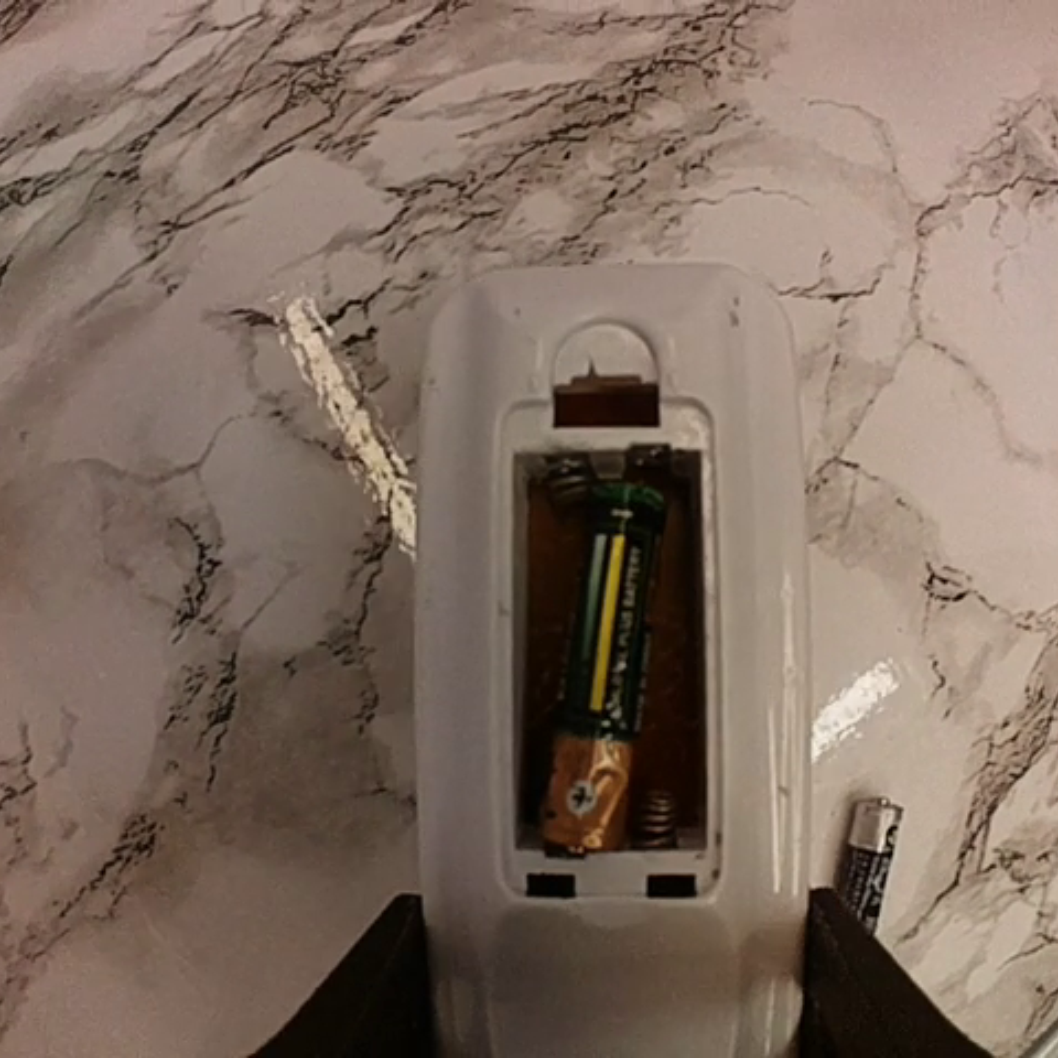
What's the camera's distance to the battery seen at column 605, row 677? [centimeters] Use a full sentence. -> Looking through the camera, the battery seen at column 605, row 677 is about 8.1 centimeters away.
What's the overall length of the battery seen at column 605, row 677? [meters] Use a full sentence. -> Judging from the image, the battery seen at column 605, row 677 is about 0.043 meters long.
